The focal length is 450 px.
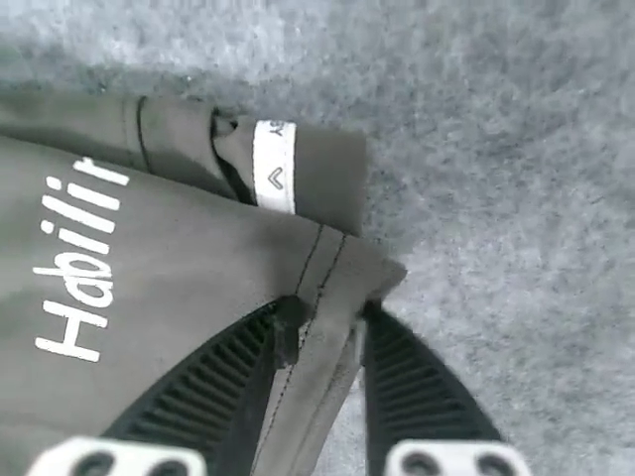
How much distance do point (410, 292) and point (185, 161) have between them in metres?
0.082

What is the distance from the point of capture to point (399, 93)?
12.4 cm

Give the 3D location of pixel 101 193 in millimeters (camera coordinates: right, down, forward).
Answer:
(-60, -12, 119)

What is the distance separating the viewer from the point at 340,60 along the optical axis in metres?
0.121

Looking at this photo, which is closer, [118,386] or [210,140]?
[210,140]

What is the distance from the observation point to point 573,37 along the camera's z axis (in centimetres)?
11.6

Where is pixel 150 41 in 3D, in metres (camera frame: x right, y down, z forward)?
(-0.047, -0.053, 0.120)

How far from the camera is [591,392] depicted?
0.166m

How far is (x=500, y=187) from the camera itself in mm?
134

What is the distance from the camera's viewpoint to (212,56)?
0.399 ft

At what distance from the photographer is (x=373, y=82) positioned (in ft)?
0.403

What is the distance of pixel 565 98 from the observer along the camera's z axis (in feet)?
0.403

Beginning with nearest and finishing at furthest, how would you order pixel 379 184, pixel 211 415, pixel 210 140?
pixel 211 415 < pixel 210 140 < pixel 379 184

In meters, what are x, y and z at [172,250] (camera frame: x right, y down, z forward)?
(-0.045, 0.003, 0.129)

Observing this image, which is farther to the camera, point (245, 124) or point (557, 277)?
point (557, 277)

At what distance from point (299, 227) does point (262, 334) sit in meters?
0.030

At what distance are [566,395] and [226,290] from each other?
13.0cm

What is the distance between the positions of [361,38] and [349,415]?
0.133 m

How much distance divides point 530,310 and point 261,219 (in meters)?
0.096

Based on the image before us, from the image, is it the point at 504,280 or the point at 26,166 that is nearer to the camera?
the point at 26,166

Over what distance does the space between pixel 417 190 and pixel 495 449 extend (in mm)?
78

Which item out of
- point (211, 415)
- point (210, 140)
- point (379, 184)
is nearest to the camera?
point (211, 415)

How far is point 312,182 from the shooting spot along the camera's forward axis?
12.3 cm
